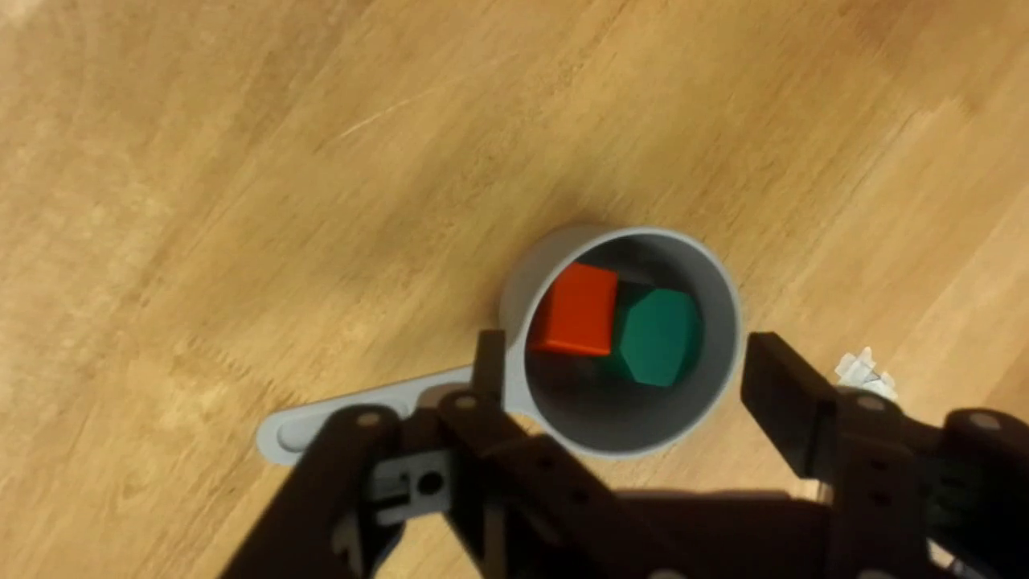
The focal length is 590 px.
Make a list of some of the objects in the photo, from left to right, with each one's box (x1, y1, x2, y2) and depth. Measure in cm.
gray measuring cup: [256, 225, 743, 465]; 24.0 cm
red cube: [529, 263, 618, 356]; 21.7 cm
green block: [603, 283, 703, 388]; 22.6 cm
crumpled white paper: [835, 347, 897, 401]; 31.4 cm

